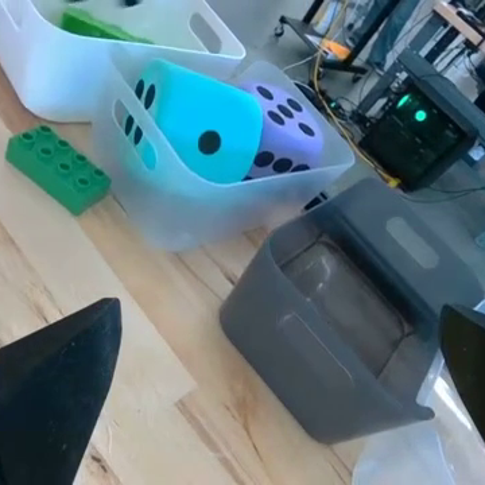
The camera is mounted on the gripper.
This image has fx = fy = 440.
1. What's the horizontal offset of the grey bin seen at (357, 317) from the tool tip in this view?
Right: 9.1 centimeters
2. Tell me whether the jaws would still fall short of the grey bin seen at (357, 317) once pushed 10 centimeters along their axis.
Yes
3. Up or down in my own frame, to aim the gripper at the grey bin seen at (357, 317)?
Down
